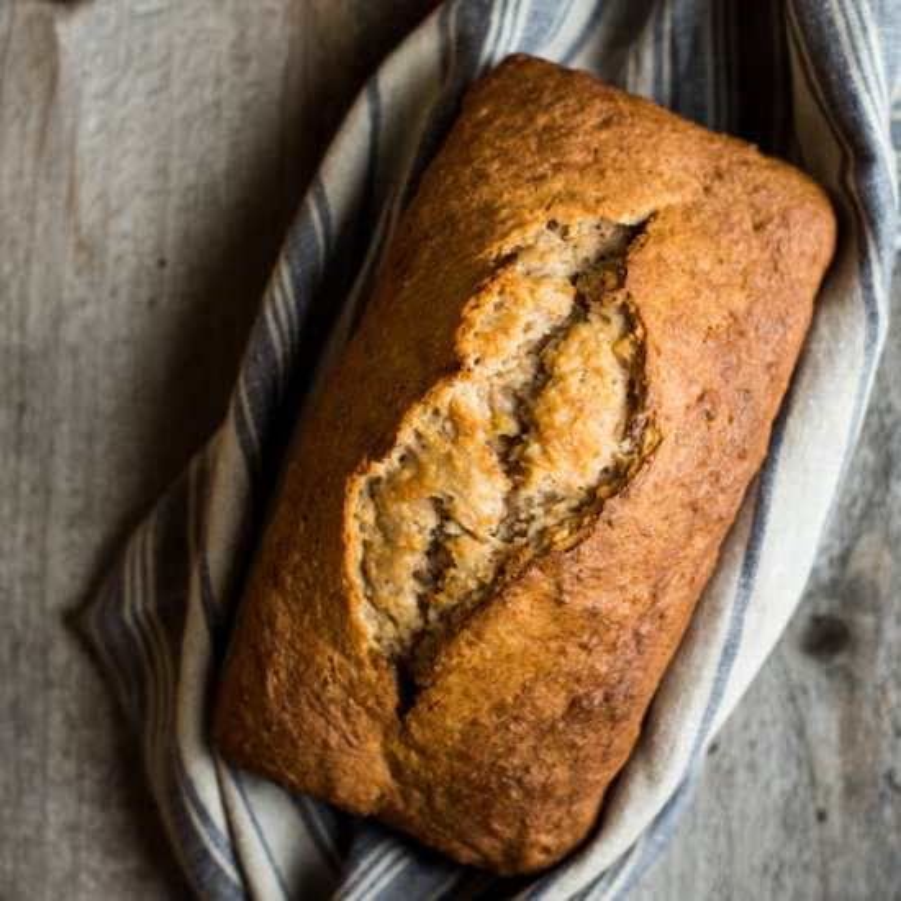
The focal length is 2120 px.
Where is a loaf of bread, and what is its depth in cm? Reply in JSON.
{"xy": [523, 469], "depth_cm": 59.4}
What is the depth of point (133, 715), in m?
0.740
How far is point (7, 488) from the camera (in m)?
0.761
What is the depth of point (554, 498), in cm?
59.9
